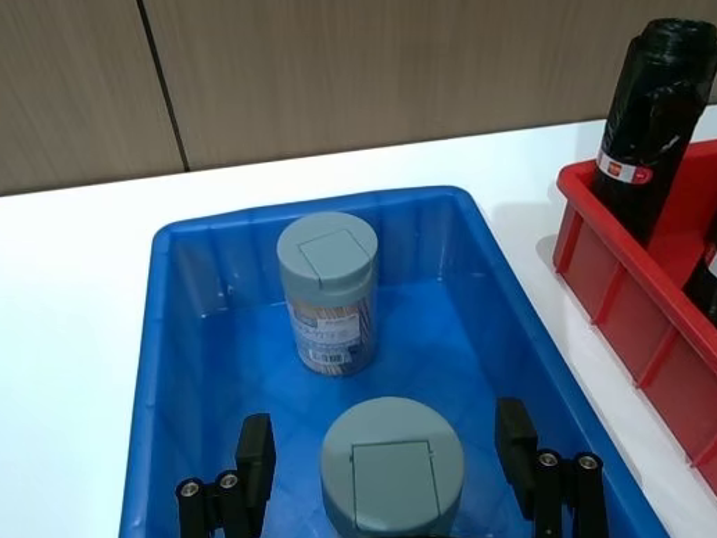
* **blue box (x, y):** (172, 379)
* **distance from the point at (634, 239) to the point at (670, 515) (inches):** 5.4
